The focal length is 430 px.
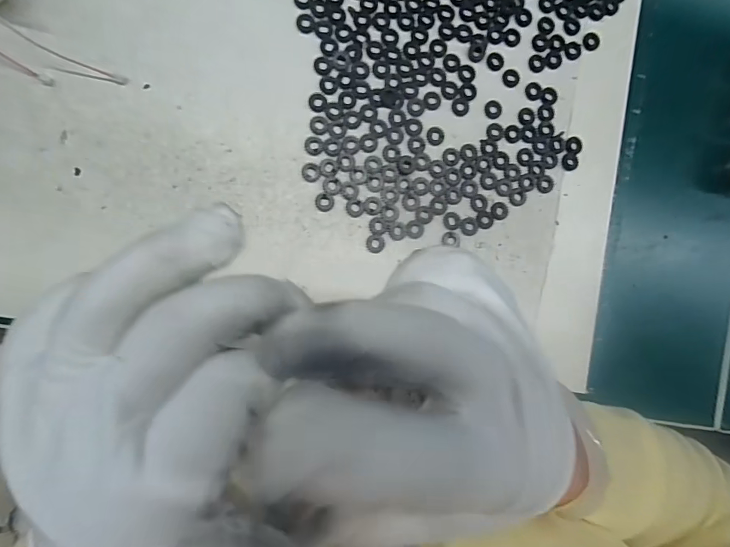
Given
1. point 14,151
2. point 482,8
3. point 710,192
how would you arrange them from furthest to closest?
point 710,192, point 482,8, point 14,151

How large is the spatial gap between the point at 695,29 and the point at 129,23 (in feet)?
1.109

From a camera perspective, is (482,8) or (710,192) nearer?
(482,8)

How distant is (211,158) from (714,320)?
12.75 inches

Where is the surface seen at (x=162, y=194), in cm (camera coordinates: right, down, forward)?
(-10.8, -4.2, 22.7)

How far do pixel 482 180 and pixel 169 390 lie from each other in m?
0.203

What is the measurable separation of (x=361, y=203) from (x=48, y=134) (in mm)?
166

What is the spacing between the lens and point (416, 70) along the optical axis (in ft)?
0.805

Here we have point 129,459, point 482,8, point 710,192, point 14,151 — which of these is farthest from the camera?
point 710,192

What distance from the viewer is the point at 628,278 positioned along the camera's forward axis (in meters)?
0.264

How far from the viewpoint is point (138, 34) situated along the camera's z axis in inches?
8.91

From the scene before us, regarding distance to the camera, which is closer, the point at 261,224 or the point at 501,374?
the point at 501,374

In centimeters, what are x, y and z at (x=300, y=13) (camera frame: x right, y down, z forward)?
(-3.6, -14.5, 23.6)

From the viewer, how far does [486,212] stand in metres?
0.251

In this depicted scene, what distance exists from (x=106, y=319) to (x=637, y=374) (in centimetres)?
28.8

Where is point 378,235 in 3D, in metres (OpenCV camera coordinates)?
(0.008, -0.022, 0.241)

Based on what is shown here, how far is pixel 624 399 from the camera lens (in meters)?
0.262

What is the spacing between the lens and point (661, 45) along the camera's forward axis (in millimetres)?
267

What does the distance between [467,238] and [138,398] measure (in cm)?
19.1

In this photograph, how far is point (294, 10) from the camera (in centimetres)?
23.6

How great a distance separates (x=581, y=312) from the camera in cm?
25.9

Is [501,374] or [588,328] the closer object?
[501,374]

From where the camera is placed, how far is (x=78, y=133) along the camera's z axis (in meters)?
0.222
